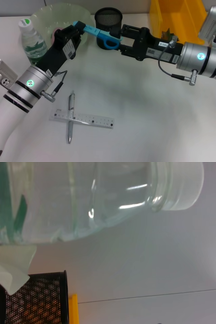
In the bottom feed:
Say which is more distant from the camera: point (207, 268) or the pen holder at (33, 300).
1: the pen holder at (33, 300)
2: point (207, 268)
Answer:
2: point (207, 268)
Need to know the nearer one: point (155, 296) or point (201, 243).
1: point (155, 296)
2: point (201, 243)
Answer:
2: point (201, 243)
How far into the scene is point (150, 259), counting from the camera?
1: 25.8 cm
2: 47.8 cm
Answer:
2: 47.8 cm
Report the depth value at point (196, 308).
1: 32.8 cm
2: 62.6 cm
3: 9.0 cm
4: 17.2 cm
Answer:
2: 62.6 cm
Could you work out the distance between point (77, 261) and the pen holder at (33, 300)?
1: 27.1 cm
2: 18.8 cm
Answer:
2: 18.8 cm
